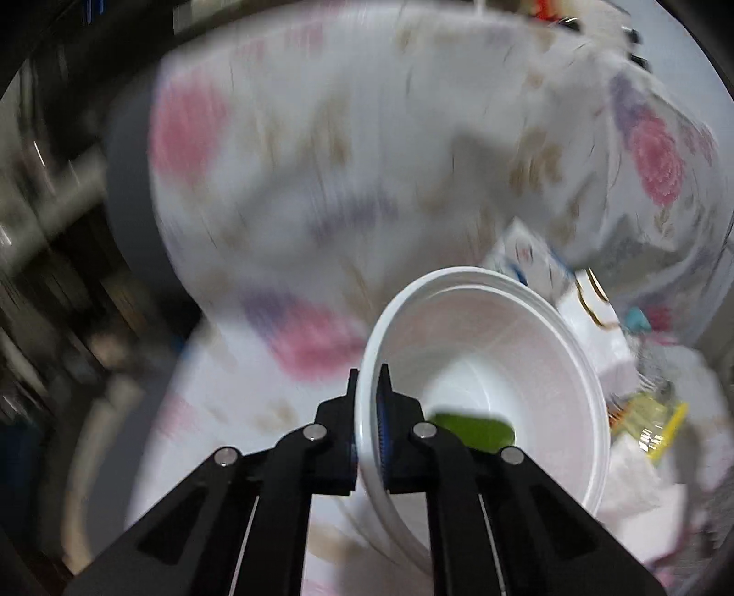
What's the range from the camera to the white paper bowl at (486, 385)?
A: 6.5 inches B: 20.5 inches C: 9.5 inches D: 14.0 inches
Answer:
A
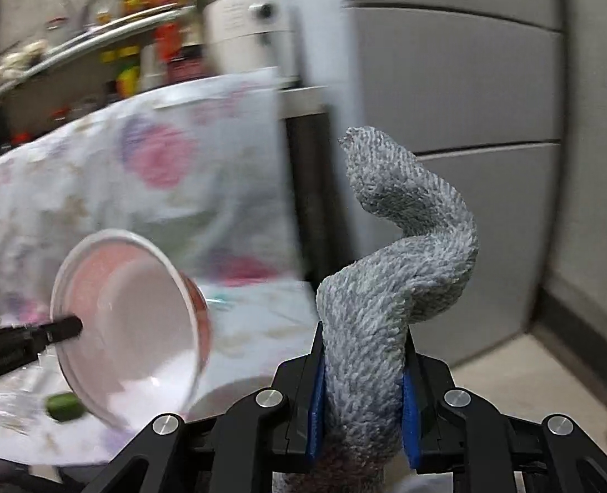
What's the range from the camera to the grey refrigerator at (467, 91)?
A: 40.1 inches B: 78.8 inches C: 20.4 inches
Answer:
C
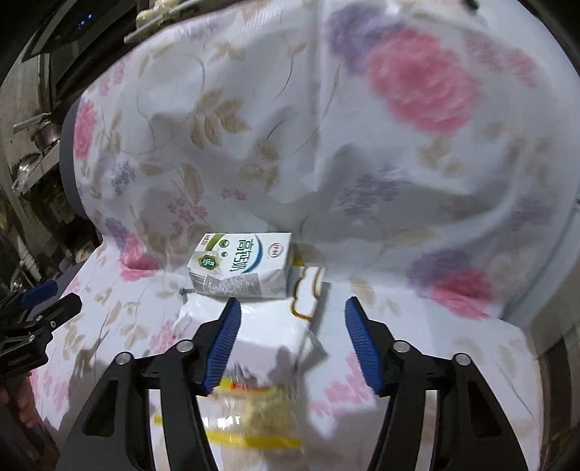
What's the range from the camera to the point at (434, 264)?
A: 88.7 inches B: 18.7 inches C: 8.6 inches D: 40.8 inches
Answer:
C
